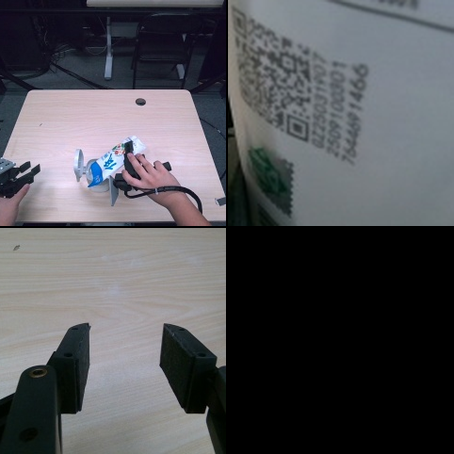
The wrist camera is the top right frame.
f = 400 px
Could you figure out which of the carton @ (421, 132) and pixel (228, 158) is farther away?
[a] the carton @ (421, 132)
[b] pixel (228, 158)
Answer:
b
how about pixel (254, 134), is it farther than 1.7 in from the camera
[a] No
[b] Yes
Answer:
b
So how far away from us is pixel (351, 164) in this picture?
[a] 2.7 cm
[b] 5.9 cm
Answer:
b
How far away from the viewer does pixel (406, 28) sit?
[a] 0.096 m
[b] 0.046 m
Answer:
b
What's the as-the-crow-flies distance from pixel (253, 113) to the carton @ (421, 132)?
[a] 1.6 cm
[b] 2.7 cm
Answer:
b
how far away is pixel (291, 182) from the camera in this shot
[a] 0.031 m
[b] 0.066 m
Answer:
b
